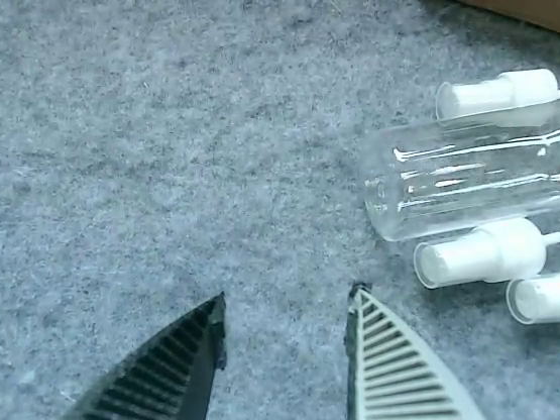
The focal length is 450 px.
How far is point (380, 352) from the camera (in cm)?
10.4
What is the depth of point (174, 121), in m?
0.201
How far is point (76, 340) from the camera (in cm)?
17.6
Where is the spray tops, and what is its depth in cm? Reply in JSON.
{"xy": [476, 253], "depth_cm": 16.4}
